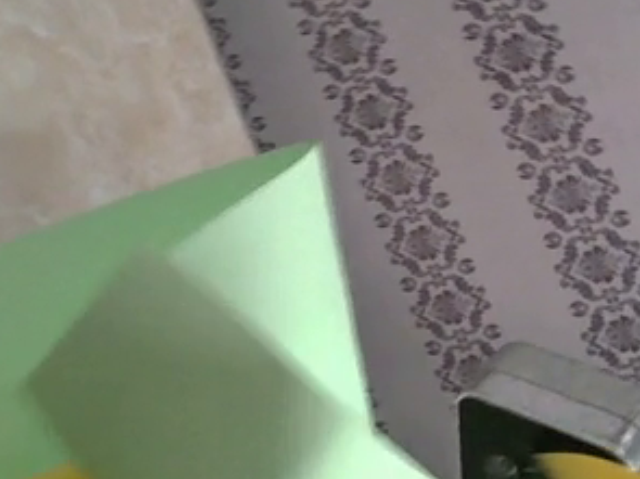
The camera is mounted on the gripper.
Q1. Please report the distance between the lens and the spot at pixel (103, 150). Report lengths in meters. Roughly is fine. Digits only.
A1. 0.53

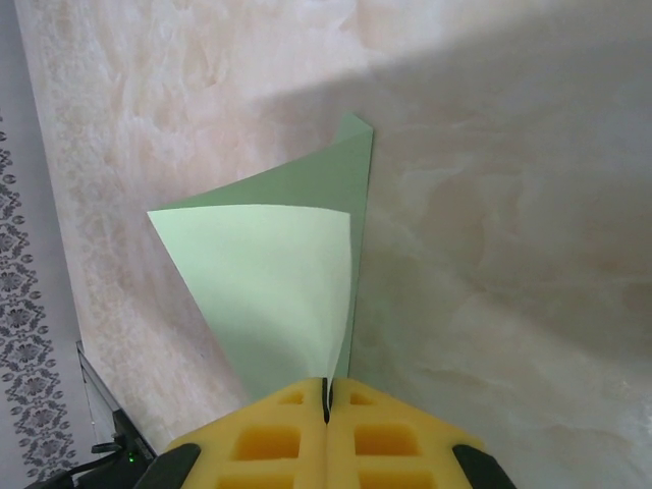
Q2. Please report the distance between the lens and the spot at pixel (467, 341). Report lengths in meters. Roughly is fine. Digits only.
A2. 0.12

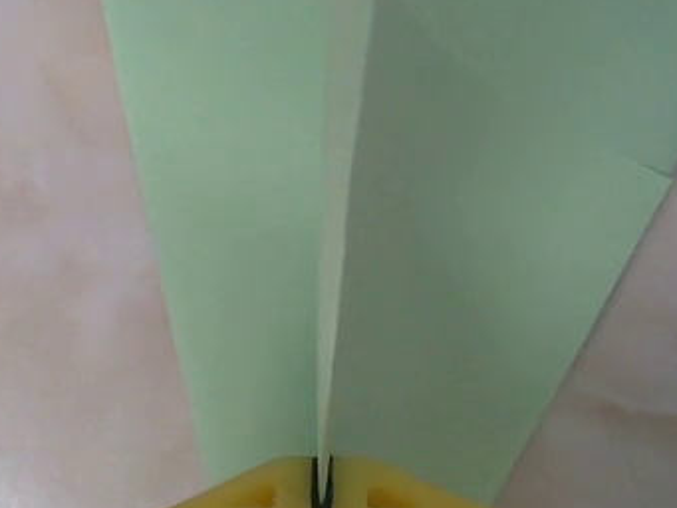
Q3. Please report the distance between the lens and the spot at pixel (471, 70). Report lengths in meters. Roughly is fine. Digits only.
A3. 0.11

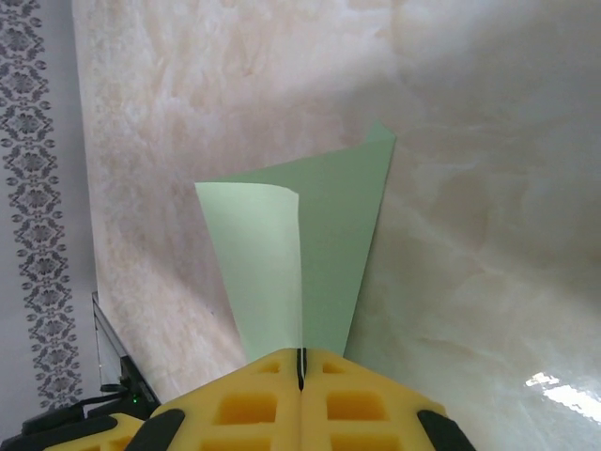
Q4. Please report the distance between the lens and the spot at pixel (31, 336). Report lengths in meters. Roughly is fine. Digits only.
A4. 0.64

